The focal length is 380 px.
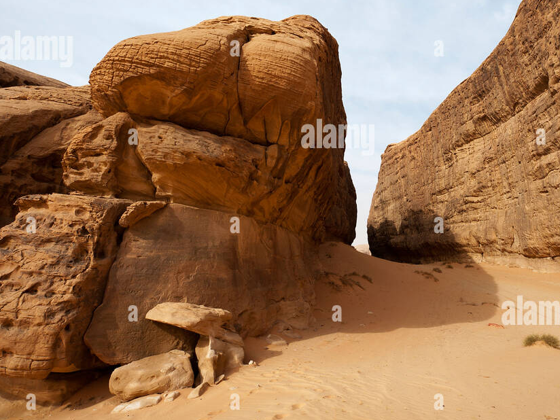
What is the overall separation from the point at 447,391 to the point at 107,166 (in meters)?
7.80

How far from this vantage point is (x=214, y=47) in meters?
8.63

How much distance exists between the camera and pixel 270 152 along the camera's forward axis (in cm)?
994

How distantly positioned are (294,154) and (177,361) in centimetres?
584

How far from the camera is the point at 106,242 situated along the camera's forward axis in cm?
760

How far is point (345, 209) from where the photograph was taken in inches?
992

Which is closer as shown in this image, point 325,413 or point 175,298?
point 325,413

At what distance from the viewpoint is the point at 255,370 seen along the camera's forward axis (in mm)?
7121

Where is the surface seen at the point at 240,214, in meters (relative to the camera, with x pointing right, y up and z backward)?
(-0.91, -0.07, -9.77)

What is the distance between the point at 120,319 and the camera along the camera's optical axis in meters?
7.11

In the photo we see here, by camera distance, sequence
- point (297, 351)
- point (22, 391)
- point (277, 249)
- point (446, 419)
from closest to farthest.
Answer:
point (446, 419)
point (22, 391)
point (297, 351)
point (277, 249)

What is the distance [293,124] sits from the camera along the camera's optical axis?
9.84 meters

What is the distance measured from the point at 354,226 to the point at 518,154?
508 inches

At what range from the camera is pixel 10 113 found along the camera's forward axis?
11827 millimetres

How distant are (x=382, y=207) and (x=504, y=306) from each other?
2213cm

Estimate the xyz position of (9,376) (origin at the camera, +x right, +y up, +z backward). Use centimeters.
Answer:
(-400, -246, -674)

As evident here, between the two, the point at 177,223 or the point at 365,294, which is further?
the point at 365,294

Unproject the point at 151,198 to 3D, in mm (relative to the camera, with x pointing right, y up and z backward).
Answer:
(-2779, 321, -8972)

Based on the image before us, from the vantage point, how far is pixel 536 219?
48.4 ft

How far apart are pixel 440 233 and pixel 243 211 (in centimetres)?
1688

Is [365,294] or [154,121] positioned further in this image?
[365,294]

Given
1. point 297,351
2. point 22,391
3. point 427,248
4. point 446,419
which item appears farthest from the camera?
point 427,248

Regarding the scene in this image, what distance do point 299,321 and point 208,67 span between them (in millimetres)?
6680
